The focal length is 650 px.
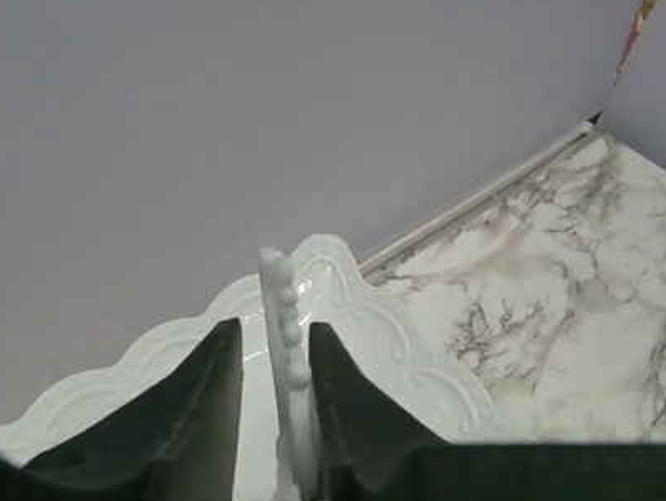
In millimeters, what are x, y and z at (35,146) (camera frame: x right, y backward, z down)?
(-144, -307, -50)

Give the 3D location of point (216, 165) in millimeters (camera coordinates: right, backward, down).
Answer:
(-73, -401, -53)

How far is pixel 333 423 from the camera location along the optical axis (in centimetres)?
8.8

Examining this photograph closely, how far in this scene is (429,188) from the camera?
0.61m

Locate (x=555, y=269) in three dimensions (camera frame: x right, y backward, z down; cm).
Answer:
(20.6, -60.9, 1.8)

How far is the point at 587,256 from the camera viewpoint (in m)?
0.62

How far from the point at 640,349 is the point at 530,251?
0.13 metres

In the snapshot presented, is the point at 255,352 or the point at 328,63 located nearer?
the point at 255,352

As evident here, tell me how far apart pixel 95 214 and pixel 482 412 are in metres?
0.25

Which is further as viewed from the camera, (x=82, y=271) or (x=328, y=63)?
(x=328, y=63)

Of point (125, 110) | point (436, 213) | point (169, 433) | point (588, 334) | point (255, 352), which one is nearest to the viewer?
point (169, 433)

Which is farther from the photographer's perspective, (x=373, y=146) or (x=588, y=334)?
(x=588, y=334)

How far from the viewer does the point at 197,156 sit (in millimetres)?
386

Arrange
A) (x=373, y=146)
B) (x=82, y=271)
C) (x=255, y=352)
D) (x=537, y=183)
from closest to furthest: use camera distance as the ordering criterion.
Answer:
1. (x=255, y=352)
2. (x=82, y=271)
3. (x=373, y=146)
4. (x=537, y=183)

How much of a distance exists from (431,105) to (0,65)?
342 mm

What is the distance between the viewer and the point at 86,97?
0.31 metres

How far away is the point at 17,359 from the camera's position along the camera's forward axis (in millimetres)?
385

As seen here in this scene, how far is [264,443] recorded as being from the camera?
7.85 inches

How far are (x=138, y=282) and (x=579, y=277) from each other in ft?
1.31

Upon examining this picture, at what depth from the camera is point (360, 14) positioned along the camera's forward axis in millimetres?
408

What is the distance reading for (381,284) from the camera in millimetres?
577

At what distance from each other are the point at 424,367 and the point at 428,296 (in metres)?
0.36

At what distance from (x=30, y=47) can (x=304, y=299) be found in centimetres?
16.9
